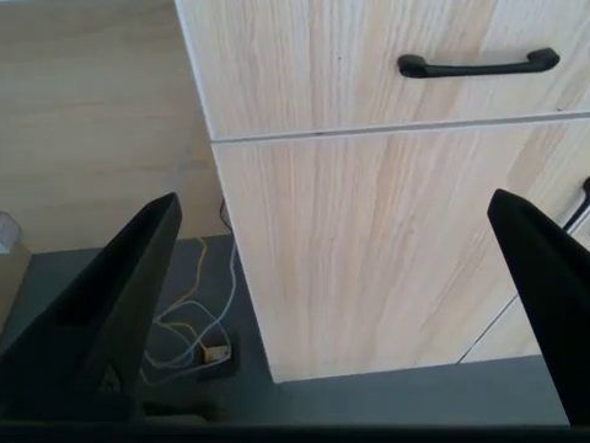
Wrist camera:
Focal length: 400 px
What's the camera's distance to pixel (148, 265)? (in millimetres)

The depth at pixel (148, 265) is 100 millimeters.

What is the distance between the camera and pixel (242, 414)? (in millimetres)

The camera's distance to pixel (242, 414) comes out to 971 millimeters.

Report the depth value at pixel (112, 126). (in millimetres)

The distance between the lens and pixel (112, 126) is 893 millimeters.

I need the actual distance from pixel (353, 348) to pixel (148, 265), not the on-screen one. (in millimetres)

The distance of pixel (353, 348) from pixel (148, 265) is about 743 millimeters.

From the camera, how far is pixel (393, 190)? (in millimetres)

Pixel (393, 190) is at a depth of 406 millimeters.

Tell me how far into the scene pixel (353, 348) sits, measured from the camera. (in millimetres)

From where the picture was taken, pixel (353, 348) is about 787 millimeters away.

Pixel (80, 21) is how far from the camera? (in millimetres)

The camera sees pixel (80, 21) at a depth of 715 millimeters.

